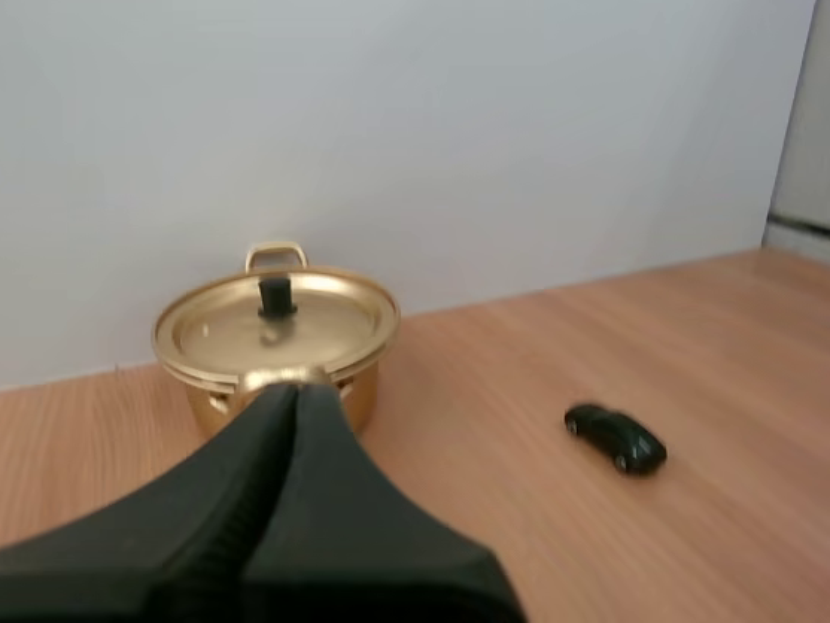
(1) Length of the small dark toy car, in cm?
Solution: ~6.2 centimeters
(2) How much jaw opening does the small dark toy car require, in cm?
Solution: ~3.0 centimeters
